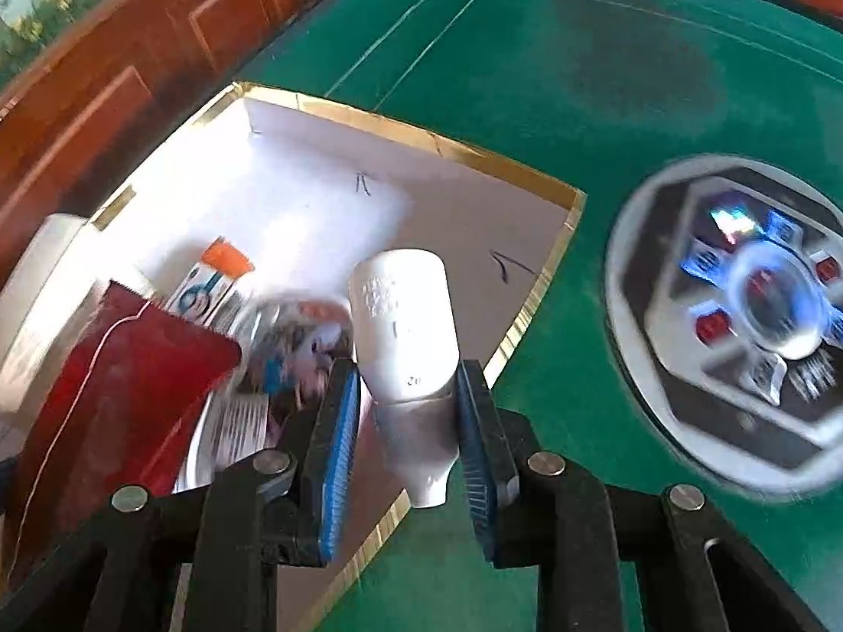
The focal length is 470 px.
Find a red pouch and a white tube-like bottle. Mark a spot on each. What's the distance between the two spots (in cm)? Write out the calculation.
Red pouch: at (117, 418), depth ~ 12.2 cm
White tube-like bottle: at (406, 343), depth ~ 11.2 cm
Offset across the image ~ 9.6 cm
Depth offset = 12.2 - 11.2 = 1.0 cm
Total distance = sqrt(offset across the image**2 + depth offset**2) = sqrt(9.6**2 + 1.0**2) = 9.7 cm
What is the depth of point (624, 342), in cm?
18.5
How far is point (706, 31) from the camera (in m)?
0.307
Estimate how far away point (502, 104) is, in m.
0.284
